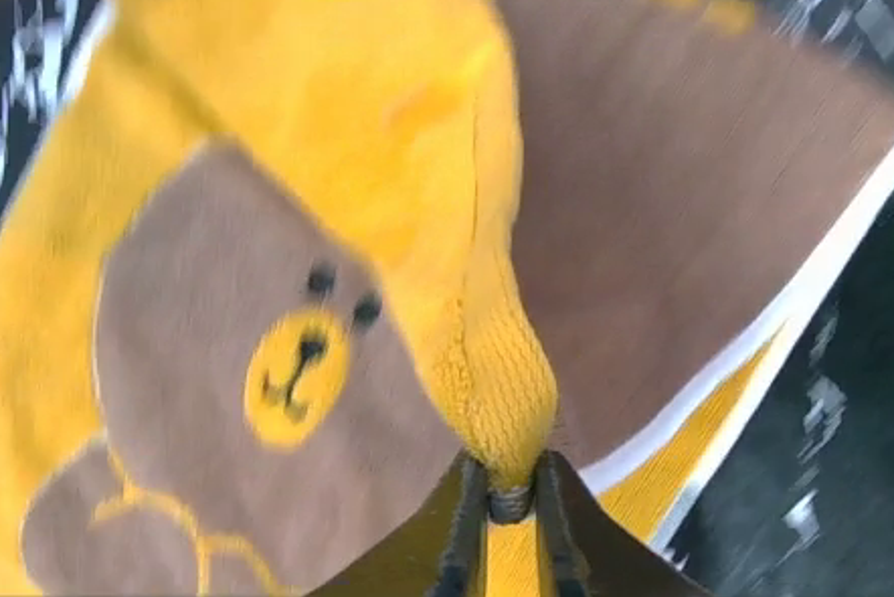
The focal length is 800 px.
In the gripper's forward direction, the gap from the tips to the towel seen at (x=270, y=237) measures 12.0cm.
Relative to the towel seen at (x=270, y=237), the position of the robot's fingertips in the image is lower.
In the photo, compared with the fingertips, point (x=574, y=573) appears lower.
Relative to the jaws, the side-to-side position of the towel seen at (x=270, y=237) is 8.0cm left.
